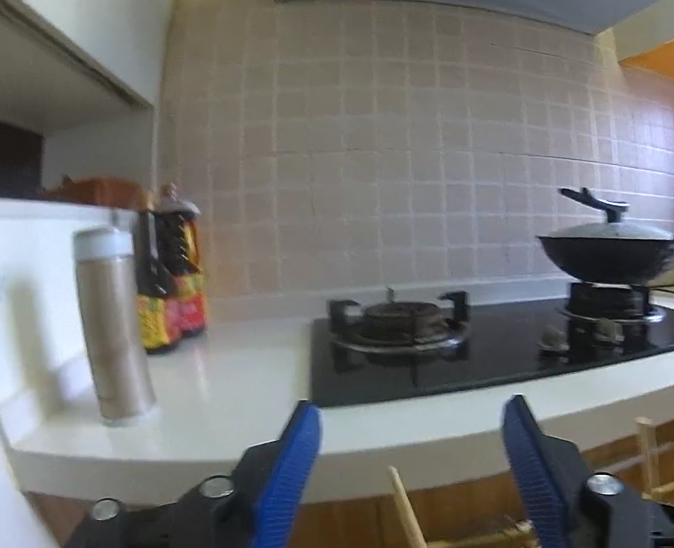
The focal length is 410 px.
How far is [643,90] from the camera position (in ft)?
2.896

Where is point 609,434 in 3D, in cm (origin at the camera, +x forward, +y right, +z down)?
(32.1, 27.3, 16.4)

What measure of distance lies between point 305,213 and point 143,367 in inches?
21.87

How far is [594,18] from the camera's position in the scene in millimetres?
783

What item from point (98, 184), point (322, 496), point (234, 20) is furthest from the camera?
point (234, 20)

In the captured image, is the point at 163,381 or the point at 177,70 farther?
the point at 177,70

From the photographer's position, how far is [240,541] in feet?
0.216

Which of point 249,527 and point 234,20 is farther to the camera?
point 234,20

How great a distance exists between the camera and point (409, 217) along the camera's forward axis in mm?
896

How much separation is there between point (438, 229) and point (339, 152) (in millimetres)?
287

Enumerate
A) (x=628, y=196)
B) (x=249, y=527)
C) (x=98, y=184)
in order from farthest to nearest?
1. (x=628, y=196)
2. (x=98, y=184)
3. (x=249, y=527)

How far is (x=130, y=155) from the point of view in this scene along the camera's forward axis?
0.820 metres

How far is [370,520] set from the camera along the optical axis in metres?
0.333

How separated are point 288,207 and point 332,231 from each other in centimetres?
11.1

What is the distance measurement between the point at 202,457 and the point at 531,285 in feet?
2.767

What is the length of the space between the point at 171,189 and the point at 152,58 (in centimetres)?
34.0

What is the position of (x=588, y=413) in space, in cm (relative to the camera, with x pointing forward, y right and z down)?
(31.7, 23.8, 13.3)

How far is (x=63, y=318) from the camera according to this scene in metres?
0.471

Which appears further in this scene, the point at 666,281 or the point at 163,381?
the point at 666,281

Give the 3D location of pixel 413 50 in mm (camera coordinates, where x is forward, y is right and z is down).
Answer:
(857, 160, -540)

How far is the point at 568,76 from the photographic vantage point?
0.874 m

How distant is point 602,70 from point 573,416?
105.9 cm

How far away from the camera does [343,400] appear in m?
0.404
